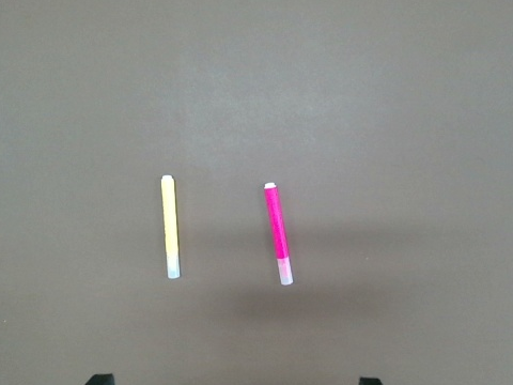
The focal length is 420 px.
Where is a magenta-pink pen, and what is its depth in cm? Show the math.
Position in the image: (270, 189)
Edges: (270, 183), (288, 283)
Size in pixels = sqrt((288 - 270)**2 + (283 - 183)**2) = 102 px
Physical size ~ 13.2 cm
Distance = focal length * physical size / size in pixels = 420 * 13.2 / 102 = 54.4 cm
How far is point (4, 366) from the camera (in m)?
0.576
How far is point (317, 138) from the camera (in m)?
0.516
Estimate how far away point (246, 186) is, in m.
0.528
